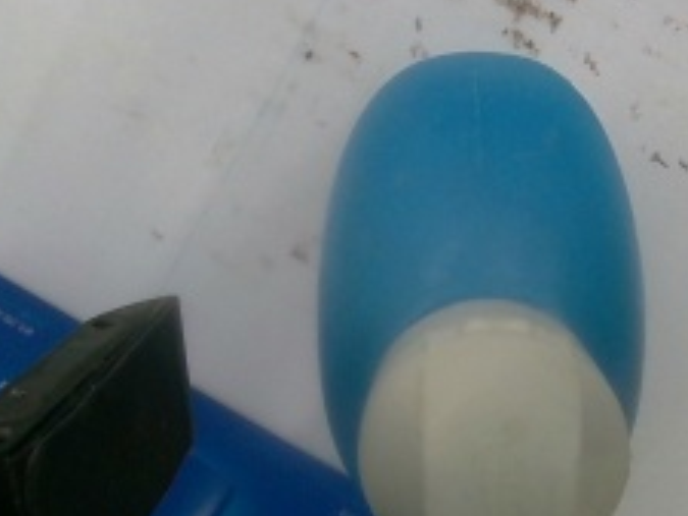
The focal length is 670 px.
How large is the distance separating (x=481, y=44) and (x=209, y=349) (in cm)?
16.6

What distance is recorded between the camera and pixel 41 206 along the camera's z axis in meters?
0.284

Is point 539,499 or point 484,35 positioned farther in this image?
point 484,35

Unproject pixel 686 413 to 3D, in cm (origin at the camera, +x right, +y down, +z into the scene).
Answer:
(14.6, 6.6, 26.6)

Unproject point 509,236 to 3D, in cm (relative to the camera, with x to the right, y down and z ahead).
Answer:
(2.2, -0.3, 8.8)

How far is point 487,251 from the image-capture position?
0.285 feet

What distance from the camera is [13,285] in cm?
28.9

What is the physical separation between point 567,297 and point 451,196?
0.021 meters

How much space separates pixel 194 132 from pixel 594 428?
223 mm

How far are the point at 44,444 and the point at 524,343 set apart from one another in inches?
2.04

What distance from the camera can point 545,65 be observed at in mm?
241

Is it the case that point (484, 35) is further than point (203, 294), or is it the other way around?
point (203, 294)

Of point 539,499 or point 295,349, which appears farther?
point 295,349

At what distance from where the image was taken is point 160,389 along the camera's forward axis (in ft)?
0.302

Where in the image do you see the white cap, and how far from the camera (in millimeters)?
[493, 468], 70 millimeters

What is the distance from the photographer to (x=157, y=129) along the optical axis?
0.270m

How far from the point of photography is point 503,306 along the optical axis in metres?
0.082

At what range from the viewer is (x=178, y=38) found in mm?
261
